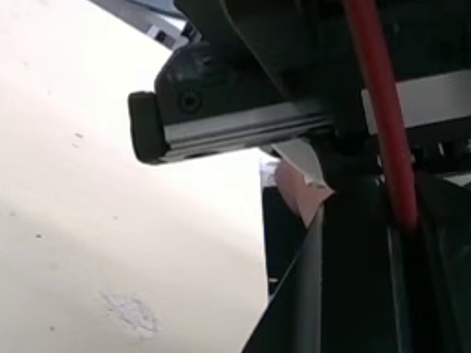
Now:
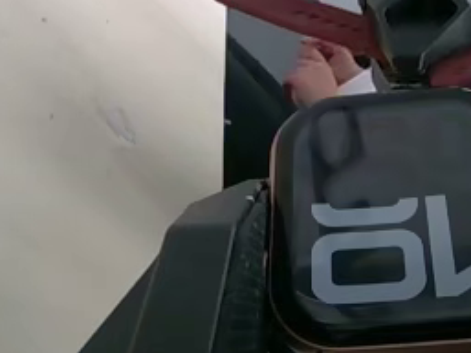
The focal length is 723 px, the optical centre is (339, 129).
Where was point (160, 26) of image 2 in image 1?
[178, 207]
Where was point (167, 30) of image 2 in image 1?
[187, 209]
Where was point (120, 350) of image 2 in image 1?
on the gripper
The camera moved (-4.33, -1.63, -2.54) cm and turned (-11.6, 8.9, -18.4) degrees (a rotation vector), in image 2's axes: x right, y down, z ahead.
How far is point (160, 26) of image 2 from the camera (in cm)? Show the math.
Match in image 1: (178, 207)
Lens distortion: small
Corrected for the turn = (178, 207) rotated by (11.6, -8.9, 18.4) degrees = (61, -14)
Parallax in x = 61 − 160 = -99 px
Pixels from centre = 61 − 339 = -278 px
Depth = (focal length × move right − pixels from centre × move ahead) ÷ parallax = (723 × (-4.33) − (-278) × (-2.54)) ÷ (-99) = (-3130.59 − 706.12) ÷ (-99) = -3836.71 ÷ (-99) = 38.8 cm
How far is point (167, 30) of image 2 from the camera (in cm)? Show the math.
Match in image 1: (187, 209)
Lens distortion: small
Corrected for the turn = (187, 209) rotated by (11.6, -8.9, 18.4) degrees = (70, -9)
Parallax in x = 70 − 167 = -97 px
Pixels from centre = 70 − 339 = -269 px
Depth = (focal length × move right − pixels from centre × move ahead) ÷ parallax = (723 × (-4.33) − (-269) × (-2.54)) ÷ (-97) = (-3130.59 − 683.26) ÷ (-97) = -3813.85 ÷ (-97) = 39.3 cm
